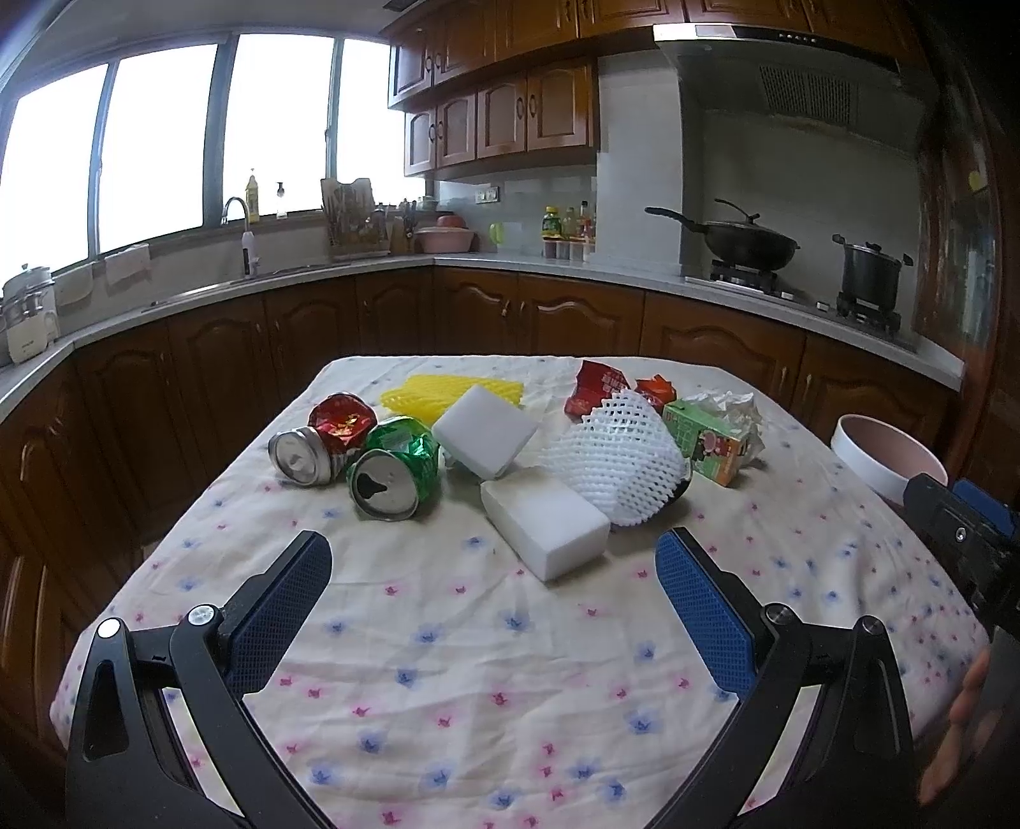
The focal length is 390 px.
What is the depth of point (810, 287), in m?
0.983
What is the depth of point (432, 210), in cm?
202.7
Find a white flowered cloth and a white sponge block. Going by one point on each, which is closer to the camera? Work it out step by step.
White flowered cloth: pixel (444, 686), depth ≈ 15.7 cm
White sponge block: pixel (543, 519), depth ≈ 22.9 cm
Depths: 15.7 < 22.9
Closer: white flowered cloth
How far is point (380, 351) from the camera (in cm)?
144.3
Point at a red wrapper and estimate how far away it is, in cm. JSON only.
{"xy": [597, 381], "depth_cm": 38.9}
